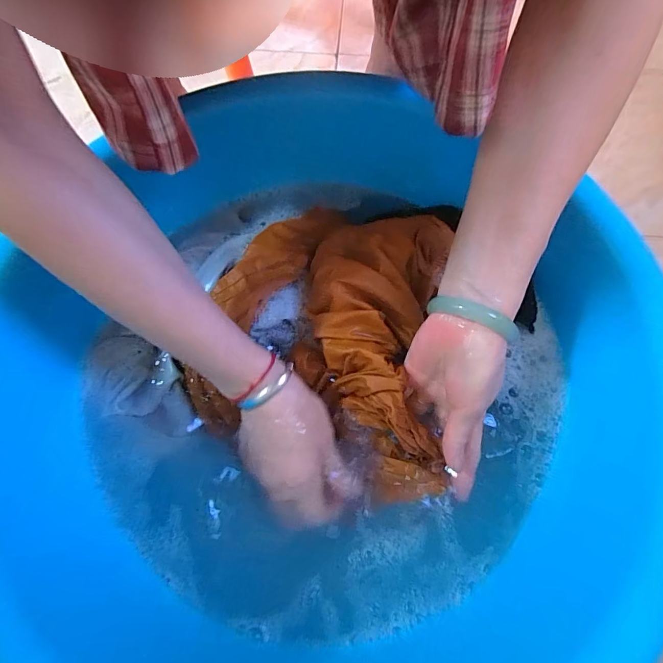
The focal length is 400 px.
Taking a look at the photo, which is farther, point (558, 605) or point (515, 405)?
point (515, 405)

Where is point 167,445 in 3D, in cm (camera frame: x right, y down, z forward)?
(-14.3, 9.9, 34.3)

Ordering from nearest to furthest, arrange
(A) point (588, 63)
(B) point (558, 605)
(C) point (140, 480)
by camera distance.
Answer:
(A) point (588, 63)
(B) point (558, 605)
(C) point (140, 480)

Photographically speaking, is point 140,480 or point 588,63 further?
point 140,480

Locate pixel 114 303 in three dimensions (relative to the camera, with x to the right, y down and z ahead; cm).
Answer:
(-13.8, -1.8, 25.2)

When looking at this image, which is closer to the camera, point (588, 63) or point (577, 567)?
point (588, 63)

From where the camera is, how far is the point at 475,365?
0.910ft

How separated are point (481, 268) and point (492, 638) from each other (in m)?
0.250

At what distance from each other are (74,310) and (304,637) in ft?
1.058

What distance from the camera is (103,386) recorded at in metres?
0.348

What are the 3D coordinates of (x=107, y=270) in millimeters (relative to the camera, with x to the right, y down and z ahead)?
(-135, -37, 238)

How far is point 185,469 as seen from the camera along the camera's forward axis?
0.336m

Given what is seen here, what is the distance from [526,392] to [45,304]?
0.413m

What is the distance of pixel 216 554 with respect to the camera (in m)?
0.311

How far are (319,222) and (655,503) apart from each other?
1.144 ft

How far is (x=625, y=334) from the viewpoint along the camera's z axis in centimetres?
29.1

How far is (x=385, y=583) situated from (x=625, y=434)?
20.7cm

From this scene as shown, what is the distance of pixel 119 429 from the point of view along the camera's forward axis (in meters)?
0.339

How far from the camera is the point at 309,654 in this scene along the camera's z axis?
0.955 feet

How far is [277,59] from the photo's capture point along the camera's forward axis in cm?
61.0

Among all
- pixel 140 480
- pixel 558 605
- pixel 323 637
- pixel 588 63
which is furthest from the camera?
pixel 140 480

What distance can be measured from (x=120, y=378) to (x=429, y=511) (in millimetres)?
288

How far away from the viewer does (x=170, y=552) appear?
0.314 m
